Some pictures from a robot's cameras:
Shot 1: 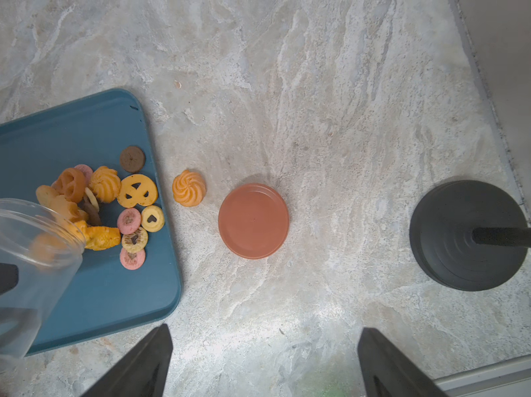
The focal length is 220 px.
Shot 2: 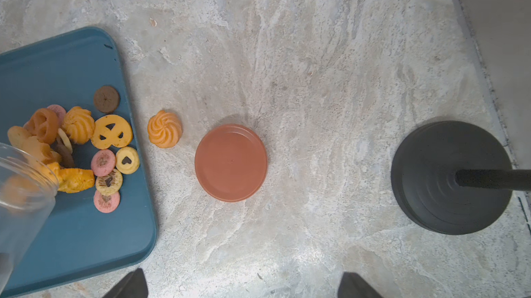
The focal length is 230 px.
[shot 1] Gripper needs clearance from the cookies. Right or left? right
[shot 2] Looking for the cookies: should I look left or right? left
